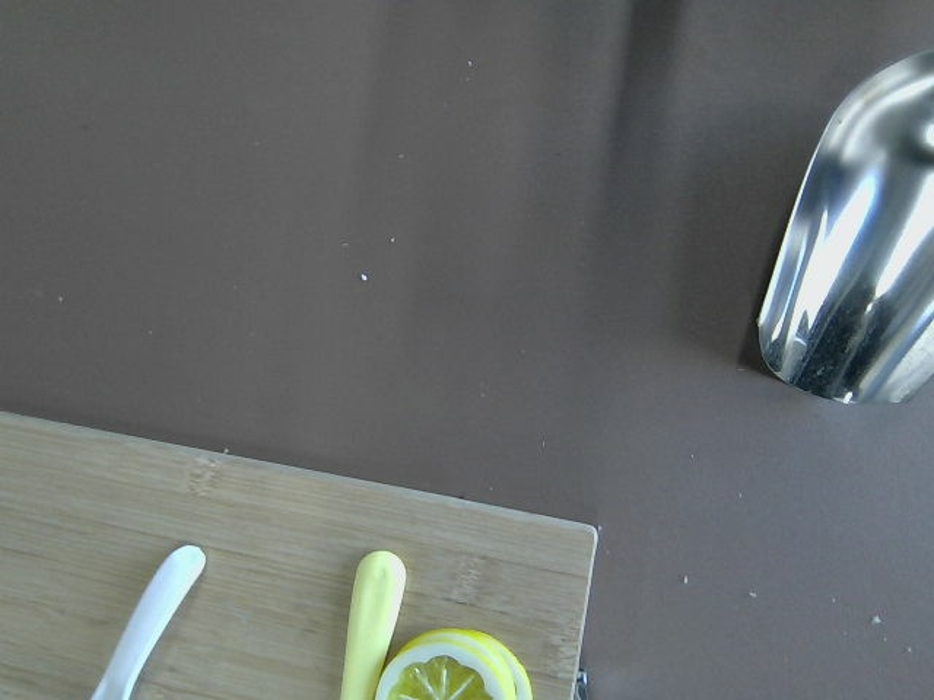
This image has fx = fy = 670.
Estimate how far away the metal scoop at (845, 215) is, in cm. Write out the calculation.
Real span ≈ 12.5 cm
Opposite edges: (845, 98), (845, 401)
Span in pixels = 401 - 98 = 303 px
Depth = focal length * real span / span in pixels = 670 * 12.5 / 303 = 27.6 cm
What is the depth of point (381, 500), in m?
0.309
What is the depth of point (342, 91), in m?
0.344
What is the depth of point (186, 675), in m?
0.314
